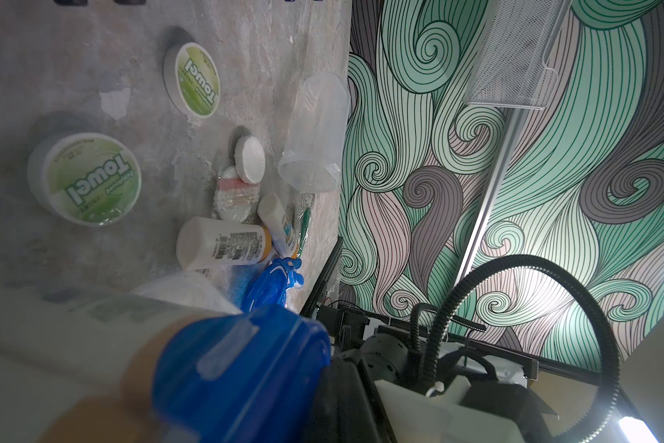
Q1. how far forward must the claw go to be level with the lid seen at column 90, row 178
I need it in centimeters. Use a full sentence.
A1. The fingertips would draw even with the lid seen at column 90, row 178 after a forward move of 6.3 cm.

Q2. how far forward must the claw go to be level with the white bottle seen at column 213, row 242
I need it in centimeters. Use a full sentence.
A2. The fingertips would draw even with the white bottle seen at column 213, row 242 after a forward move of 11.3 cm.

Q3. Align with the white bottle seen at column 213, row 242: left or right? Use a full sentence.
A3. Relative to my fingers, the white bottle seen at column 213, row 242 is on my left.

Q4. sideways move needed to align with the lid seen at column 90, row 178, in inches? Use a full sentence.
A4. The arm's lateral step to align the jaws with the lid seen at column 90, row 178 is 4.9 in to the left.

